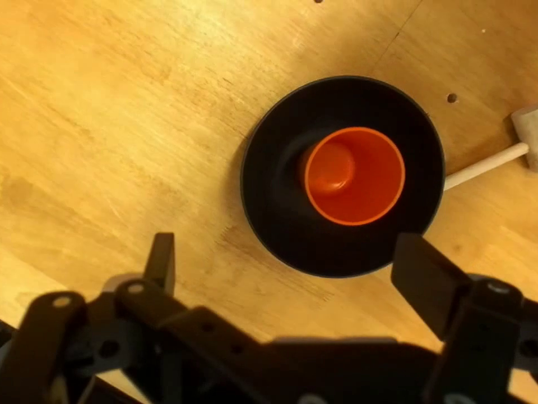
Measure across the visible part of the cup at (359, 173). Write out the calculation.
True span ~ 9.5 cm
Edge pixels: (310, 200), (399, 152)
Span in the image = sqrt((399 - 310)**2 + (200 - 152)**2) = 101 px
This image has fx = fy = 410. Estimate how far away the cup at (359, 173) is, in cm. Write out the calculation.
Depth = focal length * true span / span in the image = 410 * 9.5 / 101 = 38.6 cm
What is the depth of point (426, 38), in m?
0.385
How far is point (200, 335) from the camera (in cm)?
8.8
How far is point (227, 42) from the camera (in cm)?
38.7
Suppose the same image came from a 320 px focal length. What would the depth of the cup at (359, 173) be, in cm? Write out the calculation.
Depth = focal length * true span / span in the image = 320 * 9.5 / 101 = 30.1 cm
